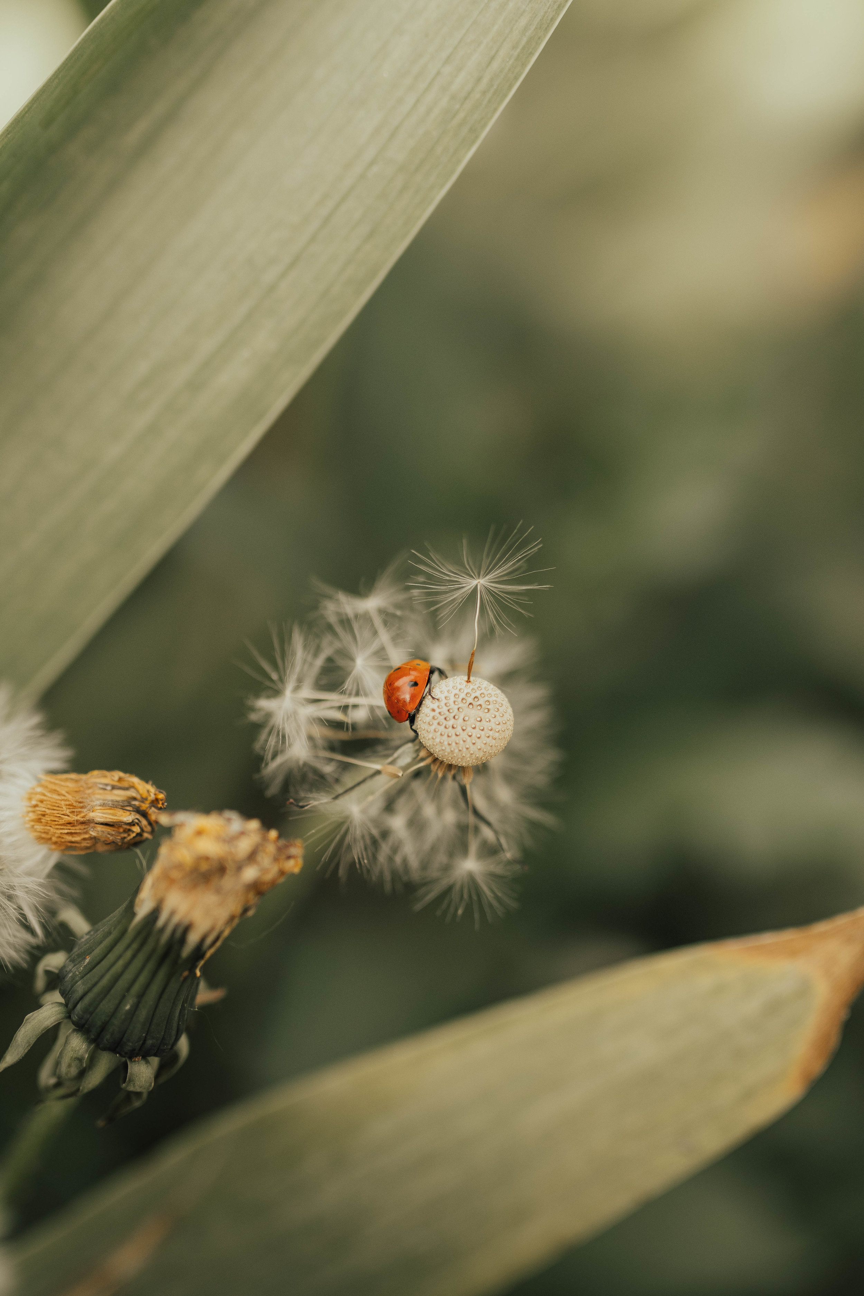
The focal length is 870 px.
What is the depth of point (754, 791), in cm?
12.7
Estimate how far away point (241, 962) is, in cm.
11.9
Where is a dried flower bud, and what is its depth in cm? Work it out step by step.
Position in the image: (170, 932)
Edges: (87, 1038), (255, 820)
Size in the image = sqrt((255 - 87)**2 + (1038 - 820)**2) = 275 px
True size ~ 2.4 cm
Depth = focal length * true size / size in the image = 870 * 2.4 / 275 = 7.6 cm
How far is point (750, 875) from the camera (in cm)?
12.7
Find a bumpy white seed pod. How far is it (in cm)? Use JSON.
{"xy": [464, 721], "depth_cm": 8.6}
